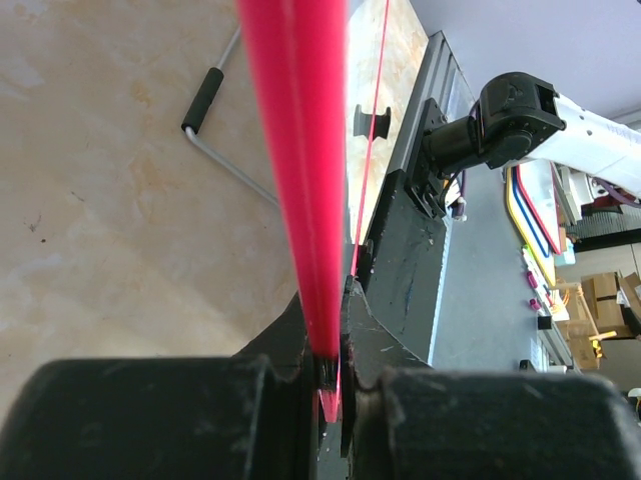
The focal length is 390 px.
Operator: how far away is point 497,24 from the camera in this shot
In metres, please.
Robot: roughly 0.666 m
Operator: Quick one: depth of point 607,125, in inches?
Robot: roughly 17.4 in
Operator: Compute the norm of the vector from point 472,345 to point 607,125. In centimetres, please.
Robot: roughly 30.5 cm
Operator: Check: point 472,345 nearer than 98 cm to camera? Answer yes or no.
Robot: yes
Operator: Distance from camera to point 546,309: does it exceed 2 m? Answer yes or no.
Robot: no
